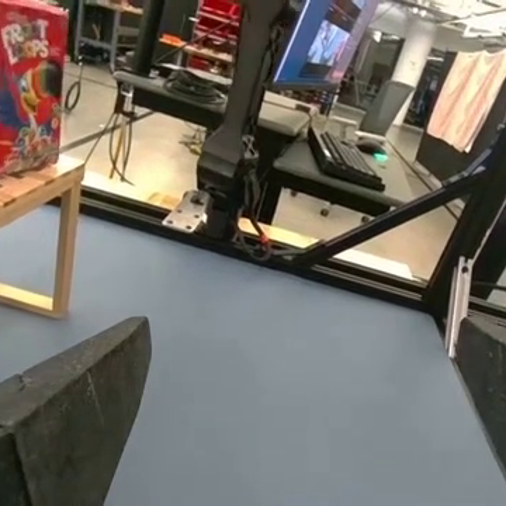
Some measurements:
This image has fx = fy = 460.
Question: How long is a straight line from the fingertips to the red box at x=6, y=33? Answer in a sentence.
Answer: Measured at the fingertips, my distance to the red box at x=6, y=33 is 31.7 centimetres.

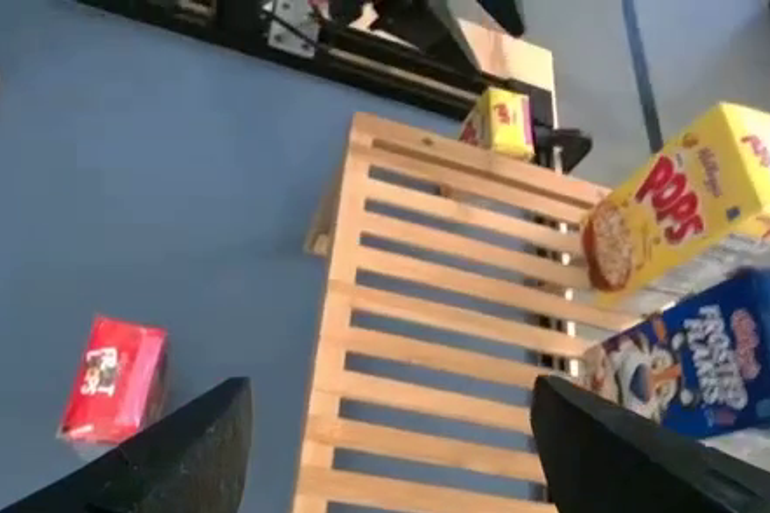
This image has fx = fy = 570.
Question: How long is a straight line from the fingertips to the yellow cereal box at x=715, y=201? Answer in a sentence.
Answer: Measured at the fingertips, my distance to the yellow cereal box at x=715, y=201 is 28.0 centimetres.

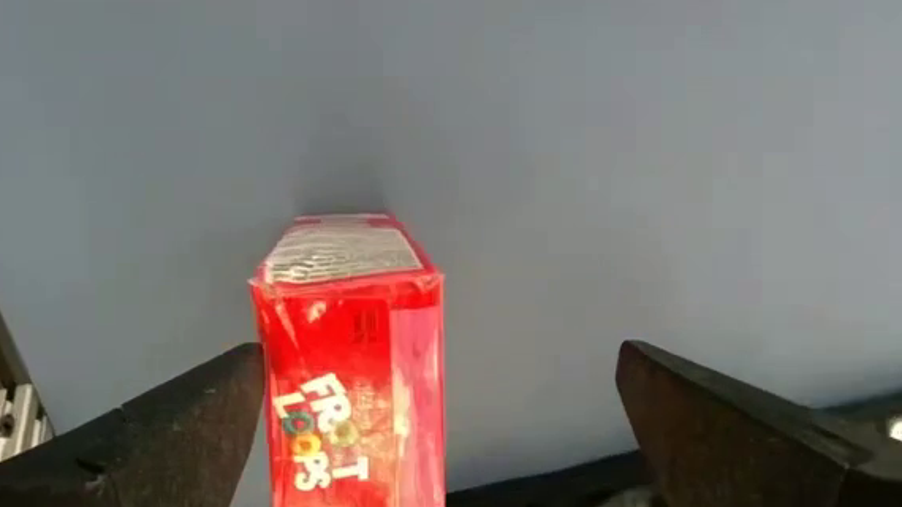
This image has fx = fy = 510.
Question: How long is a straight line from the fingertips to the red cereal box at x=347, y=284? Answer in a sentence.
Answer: Measured at the fingertips, my distance to the red cereal box at x=347, y=284 is 2.9 centimetres.

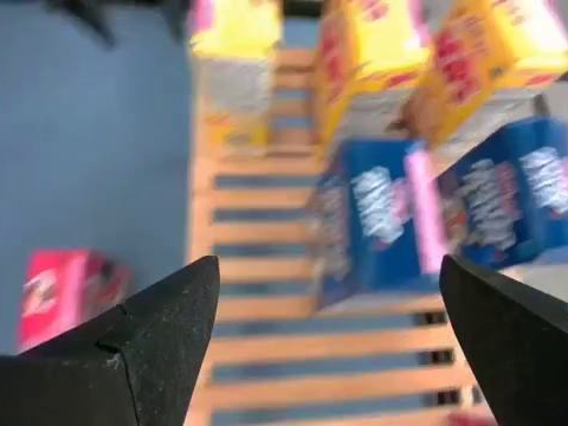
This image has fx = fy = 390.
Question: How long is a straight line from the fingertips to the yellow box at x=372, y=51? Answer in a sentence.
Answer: Measured at the fingertips, my distance to the yellow box at x=372, y=51 is 14.0 centimetres.

